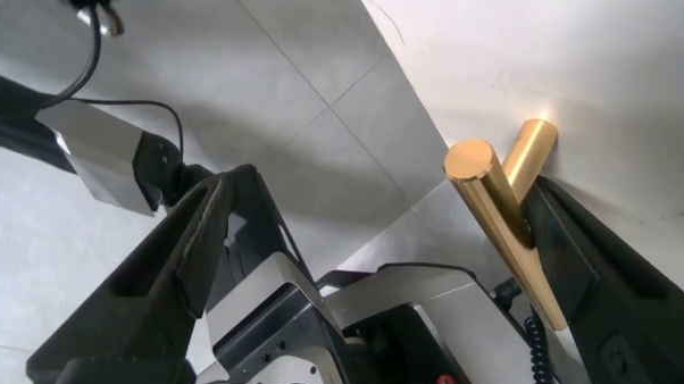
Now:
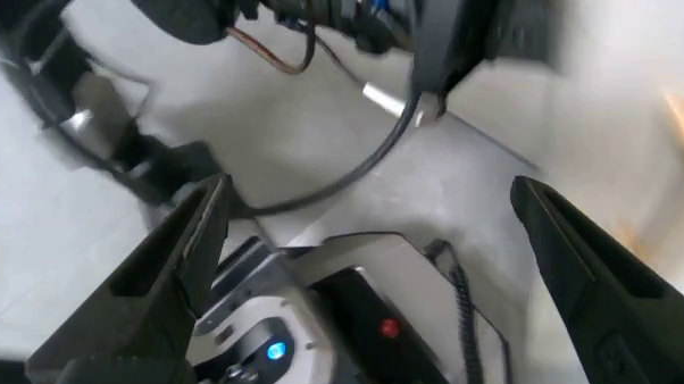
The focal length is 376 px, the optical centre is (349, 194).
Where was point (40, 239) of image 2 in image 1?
[101, 282]
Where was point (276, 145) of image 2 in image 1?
[314, 180]
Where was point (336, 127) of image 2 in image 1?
[378, 158]
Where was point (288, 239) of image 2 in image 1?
[337, 263]
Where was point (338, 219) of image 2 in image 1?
[392, 247]
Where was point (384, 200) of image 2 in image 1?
[442, 229]
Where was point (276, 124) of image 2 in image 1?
[310, 160]
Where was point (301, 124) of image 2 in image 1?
[338, 158]
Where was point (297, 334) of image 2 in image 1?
out of view
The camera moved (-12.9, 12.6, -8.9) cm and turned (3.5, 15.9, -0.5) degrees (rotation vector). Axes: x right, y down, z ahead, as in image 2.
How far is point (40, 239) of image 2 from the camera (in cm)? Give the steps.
Match in image 1: (101, 282)
Lens distortion: small
Without the rotation = (101, 282) rotated by (-3.5, -15.9, 0.5) degrees = (-97, 332)
Disparity in x = -97 - 40 = -137 px
Pixels from centre = -97 - 349 = -446 px
Depth = (focal length * move right - pixels from centre * move ahead) / disparity = (376 * (-12.9) - (-446) * (-8.9)) / (-137) = (-4850.4 - 3969.4) / (-137) = -8819.8 / (-137) = 64.4 cm
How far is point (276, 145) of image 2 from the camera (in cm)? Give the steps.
Match in image 1: (314, 180)
Lens distortion: small
Without the rotation = (314, 180) rotated by (-3.5, -15.9, 0.5) degrees = (203, 202)
Disparity in x = 203 - 276 = -73 px
Pixels from centre = 203 - 349 = -146 px
Depth = (focal length * move right - pixels from centre * move ahead) / disparity = (376 * (-12.9) - (-146) * (-8.9)) / (-73) = (-4850.4 - 1299.4) / (-73) = -6149.8 / (-73) = 84.2 cm
